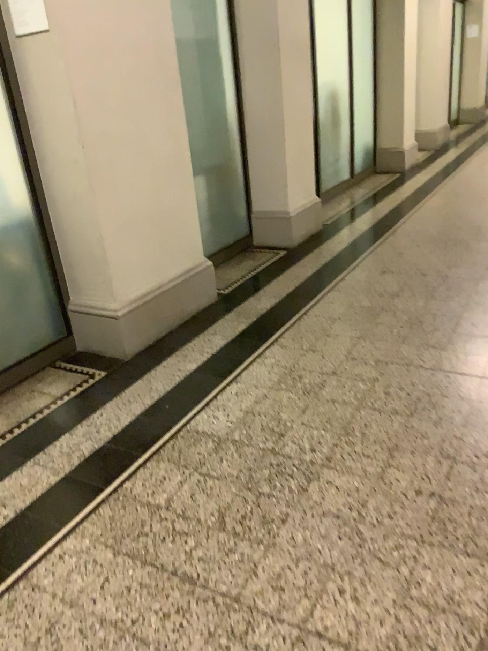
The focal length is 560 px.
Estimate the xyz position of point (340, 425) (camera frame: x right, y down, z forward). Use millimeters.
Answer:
(373, 383, 2147)

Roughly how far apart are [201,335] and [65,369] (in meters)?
0.72

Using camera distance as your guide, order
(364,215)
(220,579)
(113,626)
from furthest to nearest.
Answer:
(364,215), (220,579), (113,626)

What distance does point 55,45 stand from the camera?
2.38m

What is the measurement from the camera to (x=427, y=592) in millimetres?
1446

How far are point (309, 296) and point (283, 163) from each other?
1522mm

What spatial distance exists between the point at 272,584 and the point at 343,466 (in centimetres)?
54

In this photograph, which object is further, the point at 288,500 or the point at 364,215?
the point at 364,215

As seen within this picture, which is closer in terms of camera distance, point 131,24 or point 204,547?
point 204,547

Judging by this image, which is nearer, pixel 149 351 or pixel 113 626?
pixel 113 626

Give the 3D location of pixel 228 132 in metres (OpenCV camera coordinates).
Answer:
(-0.12, -1.48, 4.24)

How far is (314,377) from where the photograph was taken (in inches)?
97.8

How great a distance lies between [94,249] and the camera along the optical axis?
2.74m

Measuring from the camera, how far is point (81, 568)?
63.9 inches

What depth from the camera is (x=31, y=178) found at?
111 inches

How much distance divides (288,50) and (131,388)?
9.73ft

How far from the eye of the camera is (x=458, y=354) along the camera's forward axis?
2.54 meters

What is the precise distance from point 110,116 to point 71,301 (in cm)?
97

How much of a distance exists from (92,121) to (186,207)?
0.83 meters

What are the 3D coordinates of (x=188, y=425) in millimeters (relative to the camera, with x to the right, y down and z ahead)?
(-221, 398, 2233)

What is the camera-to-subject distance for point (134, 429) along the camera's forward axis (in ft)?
7.34

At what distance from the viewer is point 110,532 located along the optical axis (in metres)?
1.75

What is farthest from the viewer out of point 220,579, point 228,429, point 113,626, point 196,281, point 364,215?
point 364,215
